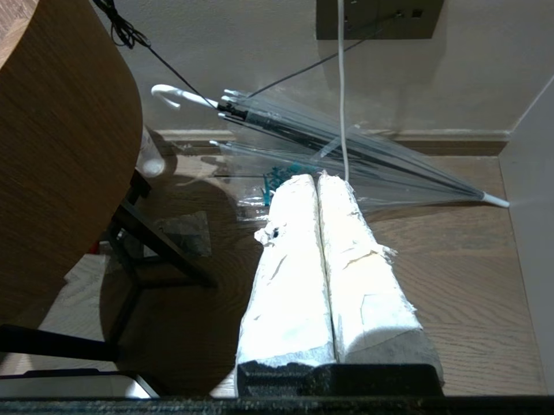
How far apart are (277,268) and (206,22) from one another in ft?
1.863

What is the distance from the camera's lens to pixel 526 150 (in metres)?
0.691

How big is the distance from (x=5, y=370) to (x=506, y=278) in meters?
0.979

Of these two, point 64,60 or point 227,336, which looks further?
point 227,336

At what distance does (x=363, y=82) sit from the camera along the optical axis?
0.653 meters

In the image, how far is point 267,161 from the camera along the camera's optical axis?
697 millimetres

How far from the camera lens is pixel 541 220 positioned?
0.635m

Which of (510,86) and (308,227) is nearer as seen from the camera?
(308,227)

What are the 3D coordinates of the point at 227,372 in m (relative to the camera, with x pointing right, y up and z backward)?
(-0.092, -0.305, -0.686)

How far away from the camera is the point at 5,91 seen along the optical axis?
0.712 feet

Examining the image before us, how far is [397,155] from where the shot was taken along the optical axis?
2.301ft

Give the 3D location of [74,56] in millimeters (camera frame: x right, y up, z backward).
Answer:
(-145, 108, -267)

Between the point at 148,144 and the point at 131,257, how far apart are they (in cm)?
26.0

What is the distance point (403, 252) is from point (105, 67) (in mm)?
622

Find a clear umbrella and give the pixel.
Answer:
(328, 150)

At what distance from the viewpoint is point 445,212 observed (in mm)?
764

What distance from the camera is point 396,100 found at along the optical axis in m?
0.690
